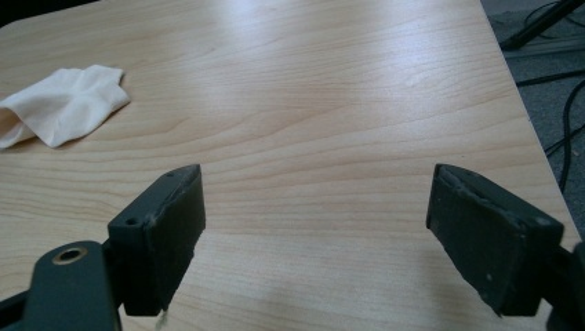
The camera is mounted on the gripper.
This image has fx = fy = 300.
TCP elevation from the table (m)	0.027
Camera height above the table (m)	0.115
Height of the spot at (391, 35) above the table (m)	0.000
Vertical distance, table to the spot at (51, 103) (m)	0.019
